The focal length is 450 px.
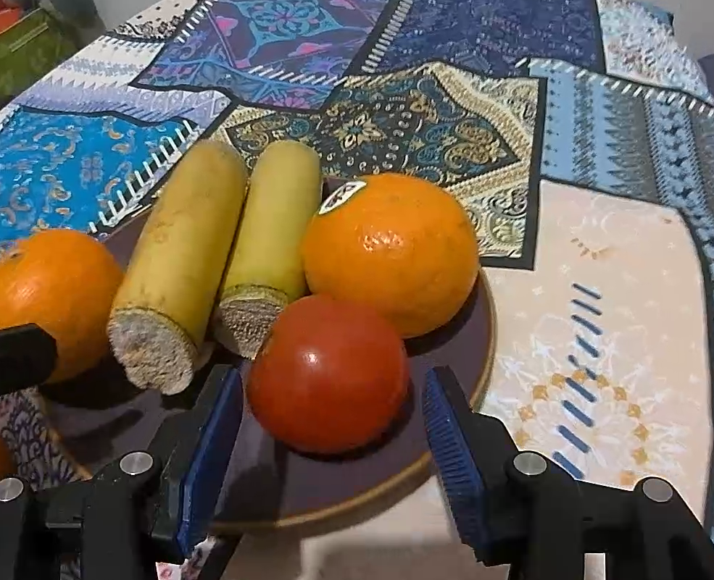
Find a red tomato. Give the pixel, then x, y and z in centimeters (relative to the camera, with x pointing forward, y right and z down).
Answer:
(328,373), at (11.8, -0.8, 2.2)

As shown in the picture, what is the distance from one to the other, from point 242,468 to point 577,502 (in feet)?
0.348

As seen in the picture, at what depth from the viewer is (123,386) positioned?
15.9 cm

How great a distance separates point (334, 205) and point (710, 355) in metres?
0.174

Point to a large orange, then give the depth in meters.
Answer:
(48, 290), 0.121 meters

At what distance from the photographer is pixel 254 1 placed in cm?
39.3

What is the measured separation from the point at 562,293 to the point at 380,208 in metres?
0.092

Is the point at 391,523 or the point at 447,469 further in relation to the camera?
the point at 391,523

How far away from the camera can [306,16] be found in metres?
0.387

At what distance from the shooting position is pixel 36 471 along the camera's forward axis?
0.147 m

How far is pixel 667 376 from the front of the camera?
0.488 ft

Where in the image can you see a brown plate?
(457, 368)

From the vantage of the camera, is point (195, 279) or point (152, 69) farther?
point (152, 69)

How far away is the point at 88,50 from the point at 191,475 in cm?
49.3

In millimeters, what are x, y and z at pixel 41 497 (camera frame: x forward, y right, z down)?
(64, -60, 41)

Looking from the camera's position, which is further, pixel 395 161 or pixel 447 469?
pixel 395 161

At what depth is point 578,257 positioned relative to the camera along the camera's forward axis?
194 millimetres

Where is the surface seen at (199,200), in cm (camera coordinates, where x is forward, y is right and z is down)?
(16.2, -6.0, -3.4)

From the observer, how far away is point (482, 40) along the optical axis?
31.4 cm

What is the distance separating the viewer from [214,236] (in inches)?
6.25
